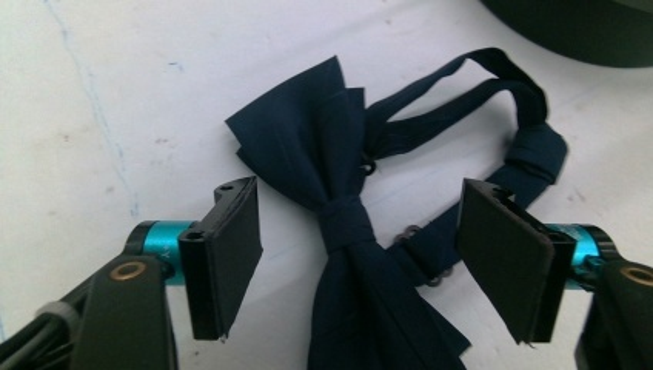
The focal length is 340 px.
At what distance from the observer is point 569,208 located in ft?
0.438

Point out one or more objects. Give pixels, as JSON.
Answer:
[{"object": "dark navy bow tie", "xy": [308, 145]}]

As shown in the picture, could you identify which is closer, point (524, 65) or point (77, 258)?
point (77, 258)

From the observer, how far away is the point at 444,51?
151mm

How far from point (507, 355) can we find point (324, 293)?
0.071 m

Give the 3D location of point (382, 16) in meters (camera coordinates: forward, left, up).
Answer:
(0.155, -0.026, 0.079)

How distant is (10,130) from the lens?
0.134 metres

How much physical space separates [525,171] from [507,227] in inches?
2.48

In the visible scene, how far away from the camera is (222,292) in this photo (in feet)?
0.238

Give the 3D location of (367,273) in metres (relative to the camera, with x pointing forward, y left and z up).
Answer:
(0.103, -0.013, -0.027)

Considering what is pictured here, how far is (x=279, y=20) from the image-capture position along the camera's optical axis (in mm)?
153

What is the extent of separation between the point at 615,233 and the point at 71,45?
0.241m

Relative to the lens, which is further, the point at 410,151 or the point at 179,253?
the point at 410,151

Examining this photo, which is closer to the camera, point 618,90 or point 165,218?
point 165,218

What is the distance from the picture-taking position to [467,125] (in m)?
0.142

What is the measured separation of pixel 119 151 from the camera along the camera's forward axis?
0.133m

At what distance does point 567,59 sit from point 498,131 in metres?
0.053

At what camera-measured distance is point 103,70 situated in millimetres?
143
